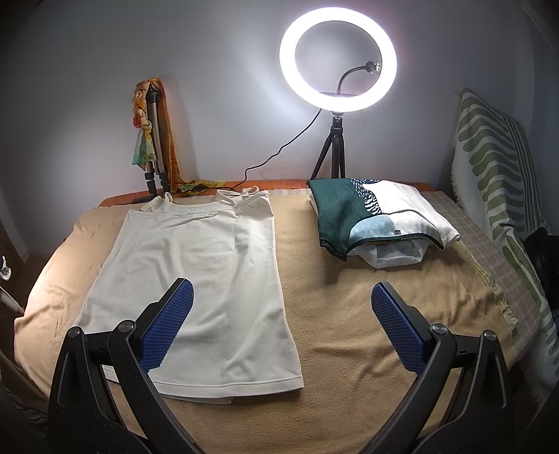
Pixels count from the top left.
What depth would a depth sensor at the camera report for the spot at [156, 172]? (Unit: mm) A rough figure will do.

515

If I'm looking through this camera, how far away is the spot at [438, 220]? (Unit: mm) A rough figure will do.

352

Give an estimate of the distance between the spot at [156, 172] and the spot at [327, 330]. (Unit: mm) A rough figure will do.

559

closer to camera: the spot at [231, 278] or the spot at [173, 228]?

spot at [231, 278]

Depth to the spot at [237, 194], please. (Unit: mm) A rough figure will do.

531

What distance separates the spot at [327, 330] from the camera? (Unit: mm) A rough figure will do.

245

